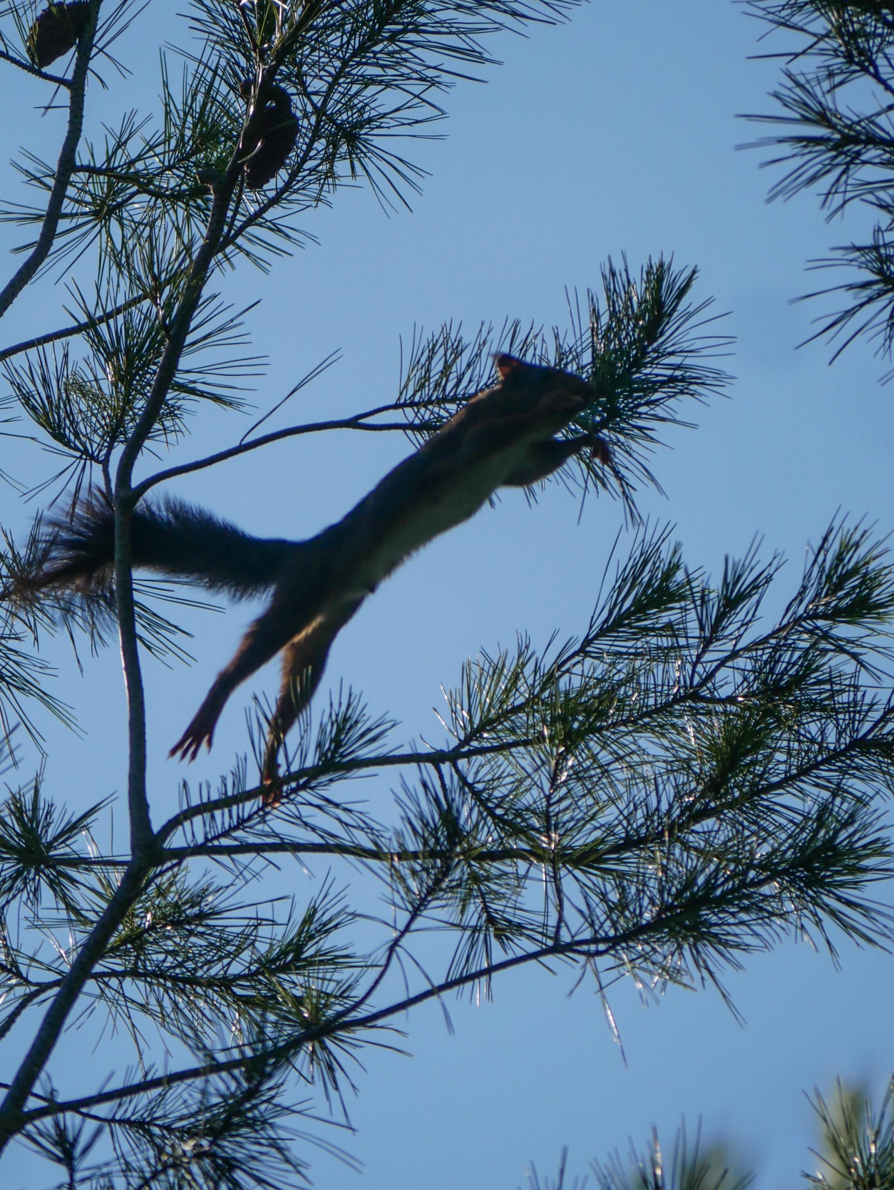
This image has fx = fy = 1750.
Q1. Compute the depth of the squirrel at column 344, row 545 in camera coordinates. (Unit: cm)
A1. 110.0 centimetres

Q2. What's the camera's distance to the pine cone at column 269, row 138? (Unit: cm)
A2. 80.4 centimetres

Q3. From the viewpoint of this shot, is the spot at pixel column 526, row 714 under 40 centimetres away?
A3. nope

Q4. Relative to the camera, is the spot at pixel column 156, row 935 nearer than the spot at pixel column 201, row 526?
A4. yep

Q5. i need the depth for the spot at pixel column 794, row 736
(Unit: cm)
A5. 74.4 centimetres

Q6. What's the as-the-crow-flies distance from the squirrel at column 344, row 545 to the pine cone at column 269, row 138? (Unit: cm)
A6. 34.6 centimetres

